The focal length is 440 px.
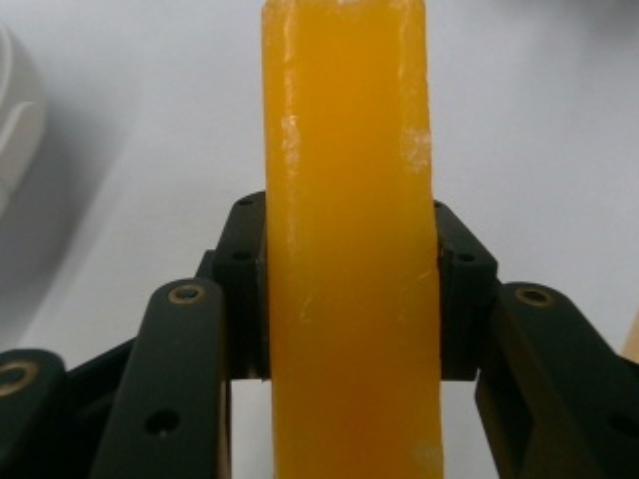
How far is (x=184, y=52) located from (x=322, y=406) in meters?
0.18

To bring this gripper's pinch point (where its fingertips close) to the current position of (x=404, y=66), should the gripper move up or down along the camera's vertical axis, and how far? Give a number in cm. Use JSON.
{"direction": "up", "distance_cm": 2.9}

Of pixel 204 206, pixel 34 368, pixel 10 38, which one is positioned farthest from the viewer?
pixel 204 206

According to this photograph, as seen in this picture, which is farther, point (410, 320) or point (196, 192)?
point (196, 192)

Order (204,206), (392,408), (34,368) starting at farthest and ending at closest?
(204,206) > (392,408) > (34,368)

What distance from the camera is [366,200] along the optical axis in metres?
0.08

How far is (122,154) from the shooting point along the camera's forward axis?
19.3 centimetres

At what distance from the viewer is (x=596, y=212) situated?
0.667ft

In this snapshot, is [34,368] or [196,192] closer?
[34,368]

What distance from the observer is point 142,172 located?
0.630 feet

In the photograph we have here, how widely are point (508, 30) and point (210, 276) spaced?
7.94 inches

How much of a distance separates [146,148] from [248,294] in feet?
0.46

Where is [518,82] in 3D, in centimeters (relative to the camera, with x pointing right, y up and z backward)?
(9.5, 7.5, -20.9)

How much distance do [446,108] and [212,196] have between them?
11.6cm

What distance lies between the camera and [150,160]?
193 mm

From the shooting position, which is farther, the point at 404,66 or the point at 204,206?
the point at 204,206

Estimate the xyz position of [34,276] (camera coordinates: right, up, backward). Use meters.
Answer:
(-0.124, -0.016, -0.184)

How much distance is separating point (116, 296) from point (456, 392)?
0.15 meters

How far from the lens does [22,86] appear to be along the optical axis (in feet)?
0.48

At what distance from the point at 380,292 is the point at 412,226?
0.046 feet

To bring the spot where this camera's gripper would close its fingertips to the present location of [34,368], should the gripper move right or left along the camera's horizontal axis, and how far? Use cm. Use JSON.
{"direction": "left", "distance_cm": 4.2}

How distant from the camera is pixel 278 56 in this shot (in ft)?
0.28

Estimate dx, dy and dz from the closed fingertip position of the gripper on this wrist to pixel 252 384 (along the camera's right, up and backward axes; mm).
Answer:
(-31, -67, -77)

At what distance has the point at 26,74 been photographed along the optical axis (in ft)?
0.49

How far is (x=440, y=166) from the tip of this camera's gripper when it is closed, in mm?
112

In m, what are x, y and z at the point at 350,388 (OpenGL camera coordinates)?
(0.006, -0.027, -0.080)

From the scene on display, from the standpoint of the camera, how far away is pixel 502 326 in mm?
76
